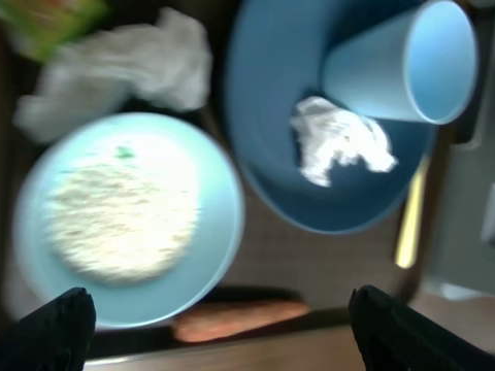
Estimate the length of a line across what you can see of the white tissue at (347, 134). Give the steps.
True span ≈ 6.5 cm
Edges: (300, 146), (379, 126)
Span in the image = sqrt((379 - 300)^2 + (146 - 126)^2) = 81 px
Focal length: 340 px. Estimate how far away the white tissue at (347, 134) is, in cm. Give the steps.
Depth = focal length * true span / span in the image = 340 * 6.5 / 81 = 27.3 cm
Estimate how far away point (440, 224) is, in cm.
36.6
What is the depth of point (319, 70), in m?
0.278
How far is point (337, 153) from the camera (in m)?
0.259
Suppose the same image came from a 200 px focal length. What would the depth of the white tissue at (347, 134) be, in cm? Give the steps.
Depth = focal length * true span / span in the image = 200 * 6.5 / 81 = 16.0 cm
